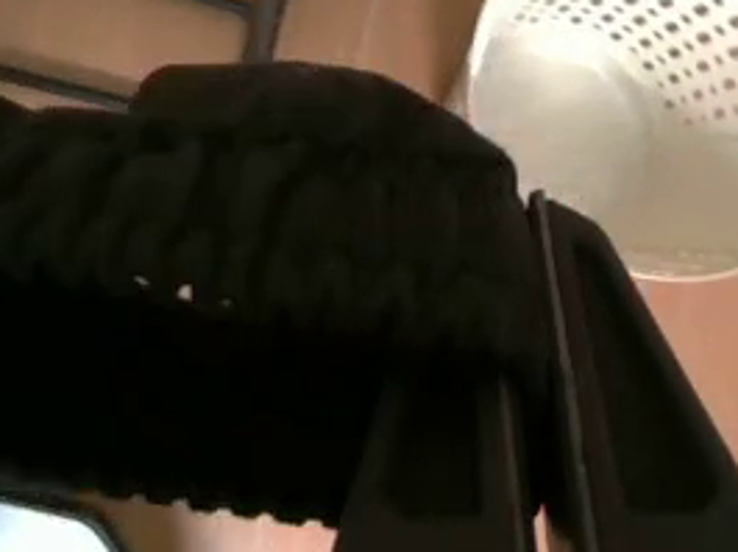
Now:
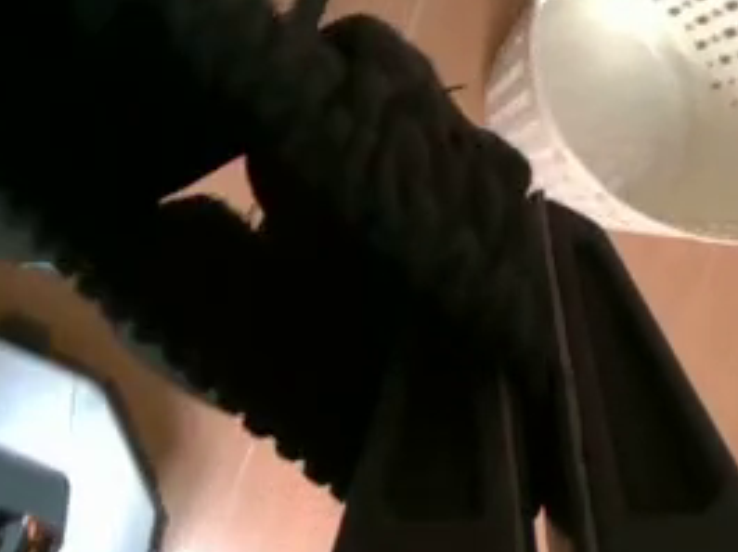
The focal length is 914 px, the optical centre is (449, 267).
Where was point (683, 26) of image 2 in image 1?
[628, 49]
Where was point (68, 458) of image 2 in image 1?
out of view
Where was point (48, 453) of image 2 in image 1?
out of view
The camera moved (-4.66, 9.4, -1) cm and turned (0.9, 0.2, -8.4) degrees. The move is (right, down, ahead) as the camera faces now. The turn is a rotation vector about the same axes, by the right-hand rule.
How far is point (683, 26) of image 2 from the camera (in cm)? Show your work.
In image 1: (628, 49)
Lens distortion: small
With the camera's turn undone = (628, 49) rotated by (-0.9, -0.2, 8.4) degrees = (653, 92)
Shift in y = 92 − 26 = 66 px
Pixels from centre = 92 − 267 = -175 px
Depth = (focal length × move down − pixels from centre × move ahead) ÷ shift = (914 × 9.4 − (-175) × (-1)) ÷ 66 = (8591.6 − 175) ÷ 66 = 8416.6 ÷ 66 = 127.5 cm
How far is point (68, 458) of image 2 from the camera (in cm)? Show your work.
In image 1: out of view, so can't triangulate
Estimated depth ≈ 89.6 cm
